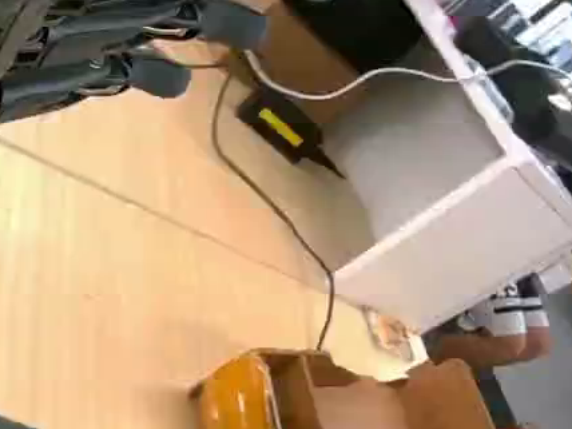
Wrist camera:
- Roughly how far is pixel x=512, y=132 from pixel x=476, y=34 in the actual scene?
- Around 13.4 centimeters, point to point.
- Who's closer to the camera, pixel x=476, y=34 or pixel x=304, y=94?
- The nearer one is pixel x=476, y=34.
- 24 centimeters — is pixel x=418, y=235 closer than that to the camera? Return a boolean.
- false
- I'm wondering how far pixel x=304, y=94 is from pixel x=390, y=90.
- Close to 12.4 centimeters.
